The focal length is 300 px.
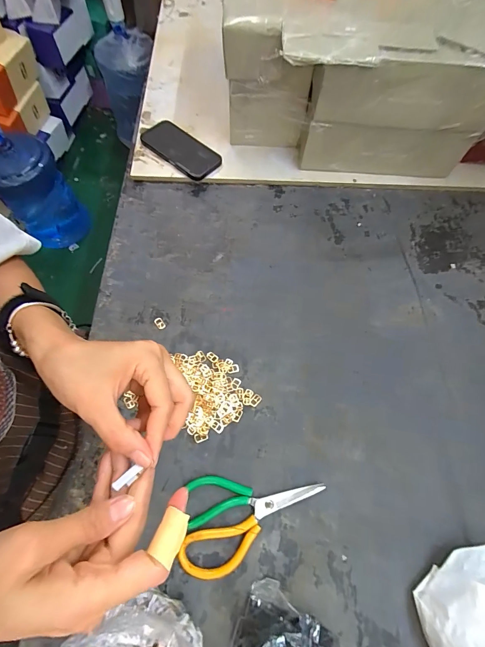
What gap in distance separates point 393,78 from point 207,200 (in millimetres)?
348

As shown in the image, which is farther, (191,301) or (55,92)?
(55,92)

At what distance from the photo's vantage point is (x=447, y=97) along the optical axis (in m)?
0.48

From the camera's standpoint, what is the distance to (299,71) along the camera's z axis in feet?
1.67

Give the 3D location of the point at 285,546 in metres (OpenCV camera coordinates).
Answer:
(0.055, 0.283, 0.378)

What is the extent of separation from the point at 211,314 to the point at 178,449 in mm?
210

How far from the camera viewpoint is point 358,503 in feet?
1.30

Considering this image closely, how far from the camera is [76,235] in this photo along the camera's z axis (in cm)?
138.2

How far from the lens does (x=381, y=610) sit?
0.35 metres

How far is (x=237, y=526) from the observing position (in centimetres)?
37.6

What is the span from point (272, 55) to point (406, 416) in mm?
607

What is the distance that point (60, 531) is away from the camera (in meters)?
0.17

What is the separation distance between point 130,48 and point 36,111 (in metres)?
0.49

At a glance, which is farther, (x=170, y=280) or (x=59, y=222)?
(x=59, y=222)

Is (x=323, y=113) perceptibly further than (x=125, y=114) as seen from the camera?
No

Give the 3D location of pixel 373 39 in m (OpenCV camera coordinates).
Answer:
(0.187, -0.405, 0.442)

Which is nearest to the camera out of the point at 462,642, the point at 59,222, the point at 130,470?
the point at 130,470

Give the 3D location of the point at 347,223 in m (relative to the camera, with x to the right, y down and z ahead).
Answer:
(0.202, -0.190, 0.584)

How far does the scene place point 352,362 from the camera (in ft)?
1.55

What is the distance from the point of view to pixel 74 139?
5.530 ft

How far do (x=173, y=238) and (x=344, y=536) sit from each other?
0.53m

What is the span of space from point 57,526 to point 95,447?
0.873ft

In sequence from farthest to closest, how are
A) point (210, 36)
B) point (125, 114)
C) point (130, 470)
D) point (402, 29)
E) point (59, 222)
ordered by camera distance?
point (125, 114) → point (59, 222) → point (210, 36) → point (402, 29) → point (130, 470)
